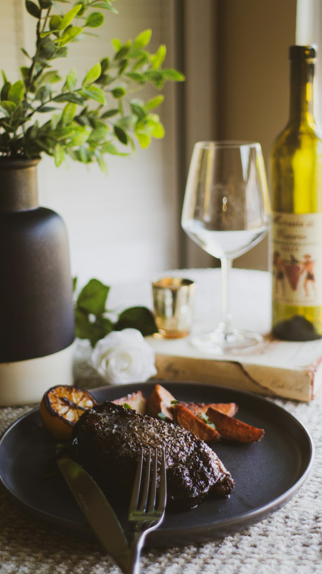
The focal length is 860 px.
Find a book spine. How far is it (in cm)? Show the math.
Pixel: (240, 376)
Edge pixels: (155, 364), (313, 386)
Apparent size = √((313 - 155)² + (386 - 364)²) = 160 px
Actual size ≈ 15.8 cm
Depth = focal length · actual size / apparent size = 860 · 15.8 / 160 = 84.9 cm
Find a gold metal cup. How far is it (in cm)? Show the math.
Pixel: (173, 306)
Edge pixels: (173, 277), (173, 338)
Apparent size = 338 - 277 = 61 px
Actual size ≈ 6.6 cm
Depth = focal length · actual size / apparent size = 860 · 6.6 / 61 = 93.0 cm
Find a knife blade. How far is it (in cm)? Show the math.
Pixel: (96, 510)
Edge pixels: (65, 457), (126, 571)
Apparent size = √((126 - 65)² + (571 - 457)²) = 129 px
Actual size ≈ 9.1 cm
Depth = focal length · actual size / apparent size = 860 · 9.1 / 129 = 60.7 cm
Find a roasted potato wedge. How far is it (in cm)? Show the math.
Pixel: (233, 427)
Edge pixels: (206, 415), (259, 440)
Apparent size = √((259 - 206)² + (440 - 415)²) = 59 px
Actual size ≈ 4.9 cm
Depth = focal length · actual size / apparent size = 860 · 4.9 / 59 = 71.4 cm
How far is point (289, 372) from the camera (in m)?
0.830
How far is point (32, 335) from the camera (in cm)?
79.3
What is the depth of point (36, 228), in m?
0.783
